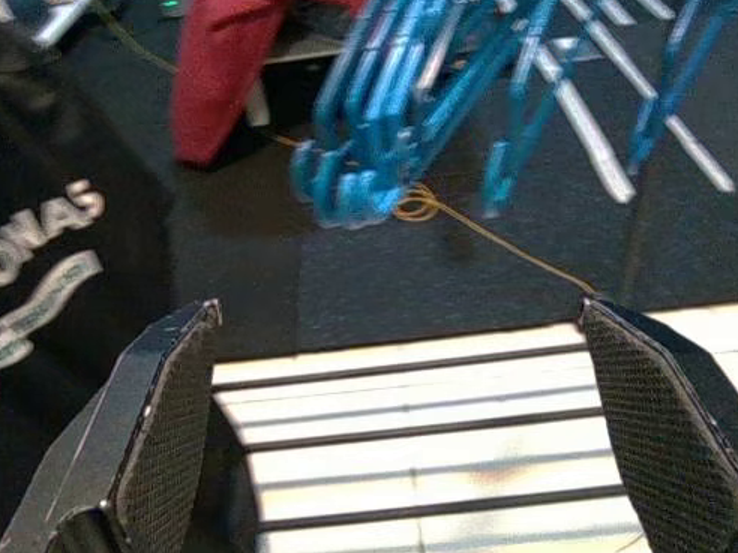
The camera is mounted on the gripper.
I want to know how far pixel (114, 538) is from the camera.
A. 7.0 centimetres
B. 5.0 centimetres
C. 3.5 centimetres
A.

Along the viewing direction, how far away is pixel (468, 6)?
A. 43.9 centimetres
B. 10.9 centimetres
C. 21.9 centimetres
C.

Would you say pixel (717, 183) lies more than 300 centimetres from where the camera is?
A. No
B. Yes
A.

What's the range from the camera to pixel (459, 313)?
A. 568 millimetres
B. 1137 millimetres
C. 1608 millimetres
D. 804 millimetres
B.

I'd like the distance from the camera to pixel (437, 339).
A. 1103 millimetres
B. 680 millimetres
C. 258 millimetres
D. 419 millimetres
A.

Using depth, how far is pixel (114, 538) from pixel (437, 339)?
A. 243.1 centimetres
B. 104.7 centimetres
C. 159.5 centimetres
B.

